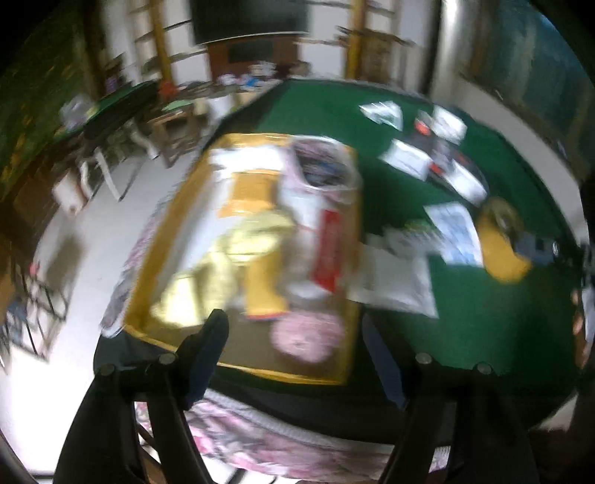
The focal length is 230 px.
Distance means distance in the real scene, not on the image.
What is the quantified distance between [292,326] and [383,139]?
1.352 feet

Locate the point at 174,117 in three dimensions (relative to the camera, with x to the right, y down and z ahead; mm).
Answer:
(-891, -984, 1290)

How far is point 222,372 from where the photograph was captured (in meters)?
0.158

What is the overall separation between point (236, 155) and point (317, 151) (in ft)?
0.341

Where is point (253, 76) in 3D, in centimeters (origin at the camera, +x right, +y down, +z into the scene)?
(-46.3, -191.1, 192.6)

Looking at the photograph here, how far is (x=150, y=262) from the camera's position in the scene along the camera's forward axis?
0.175 meters

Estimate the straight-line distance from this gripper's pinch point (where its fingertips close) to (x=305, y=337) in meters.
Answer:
0.034

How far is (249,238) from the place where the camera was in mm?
189

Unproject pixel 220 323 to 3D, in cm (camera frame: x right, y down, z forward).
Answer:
(-3.4, 3.2, 9.6)

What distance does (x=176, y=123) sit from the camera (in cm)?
189.6

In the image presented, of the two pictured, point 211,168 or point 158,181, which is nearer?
point 211,168

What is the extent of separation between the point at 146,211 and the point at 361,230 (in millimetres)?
1536

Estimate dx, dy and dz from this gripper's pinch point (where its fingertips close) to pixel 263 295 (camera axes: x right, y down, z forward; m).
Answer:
(-0.024, -0.003, 0.035)

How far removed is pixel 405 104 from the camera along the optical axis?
57.9cm

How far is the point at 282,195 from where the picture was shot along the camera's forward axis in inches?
9.76

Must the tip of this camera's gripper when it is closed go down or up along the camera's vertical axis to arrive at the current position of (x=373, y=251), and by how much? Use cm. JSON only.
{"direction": "up", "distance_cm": 3.5}

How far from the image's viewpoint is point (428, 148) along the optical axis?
0.400 m

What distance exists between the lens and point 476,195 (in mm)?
309

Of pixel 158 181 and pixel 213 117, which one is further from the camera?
pixel 213 117

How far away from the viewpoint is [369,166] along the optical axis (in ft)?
1.100

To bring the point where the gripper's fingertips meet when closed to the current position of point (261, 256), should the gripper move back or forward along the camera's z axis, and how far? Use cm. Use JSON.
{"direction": "forward", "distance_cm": 5.1}

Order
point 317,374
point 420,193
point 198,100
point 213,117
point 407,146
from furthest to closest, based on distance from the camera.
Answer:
point 213,117, point 198,100, point 407,146, point 420,193, point 317,374

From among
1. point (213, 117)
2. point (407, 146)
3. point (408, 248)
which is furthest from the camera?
point (213, 117)

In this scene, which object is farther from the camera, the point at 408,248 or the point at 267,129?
the point at 267,129

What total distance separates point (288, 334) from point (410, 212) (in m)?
0.232

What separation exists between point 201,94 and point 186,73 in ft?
2.169

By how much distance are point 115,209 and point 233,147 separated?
1676 millimetres
